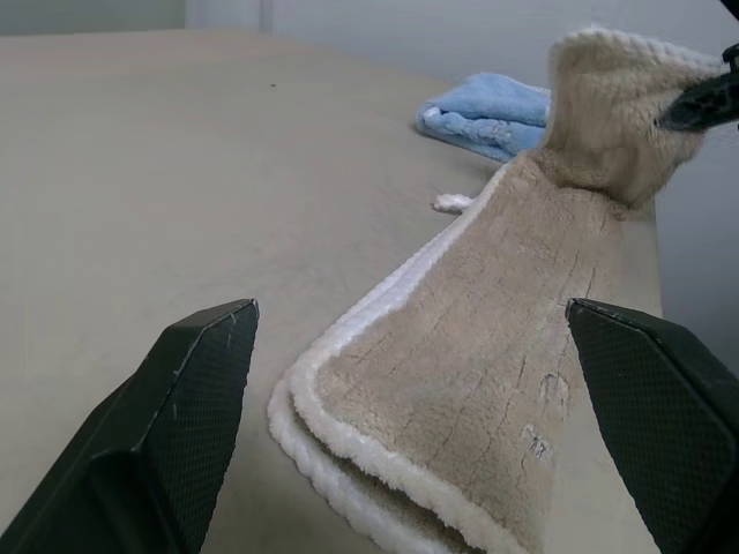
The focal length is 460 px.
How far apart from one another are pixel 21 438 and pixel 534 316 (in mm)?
213

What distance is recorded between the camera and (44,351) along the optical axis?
0.18 meters

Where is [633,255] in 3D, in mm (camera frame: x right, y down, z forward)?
(184, -16, 318)

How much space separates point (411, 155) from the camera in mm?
441

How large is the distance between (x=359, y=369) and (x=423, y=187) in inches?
9.27

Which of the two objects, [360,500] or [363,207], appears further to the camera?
[363,207]

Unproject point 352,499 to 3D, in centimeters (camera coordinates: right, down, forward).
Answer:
(-0.5, 6.7, 13.8)

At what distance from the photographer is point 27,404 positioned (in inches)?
6.40

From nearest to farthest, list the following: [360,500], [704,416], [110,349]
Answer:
[704,416] → [360,500] → [110,349]

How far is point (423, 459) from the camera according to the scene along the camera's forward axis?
0.447 feet

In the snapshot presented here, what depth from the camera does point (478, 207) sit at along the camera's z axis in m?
0.30

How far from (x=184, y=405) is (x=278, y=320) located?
0.489 feet

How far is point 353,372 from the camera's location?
164 millimetres

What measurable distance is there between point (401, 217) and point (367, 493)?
0.696 ft

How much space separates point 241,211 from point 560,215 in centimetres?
22.1

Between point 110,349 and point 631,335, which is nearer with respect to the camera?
point 631,335

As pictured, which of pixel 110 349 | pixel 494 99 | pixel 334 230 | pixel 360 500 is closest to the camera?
pixel 360 500

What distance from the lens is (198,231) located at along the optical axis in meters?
0.27

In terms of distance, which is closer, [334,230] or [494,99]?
[334,230]

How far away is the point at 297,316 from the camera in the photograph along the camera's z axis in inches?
8.57

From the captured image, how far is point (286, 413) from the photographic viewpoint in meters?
0.15

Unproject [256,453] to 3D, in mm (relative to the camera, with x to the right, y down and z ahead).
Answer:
(-37, 57, 150)

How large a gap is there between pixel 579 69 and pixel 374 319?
252mm
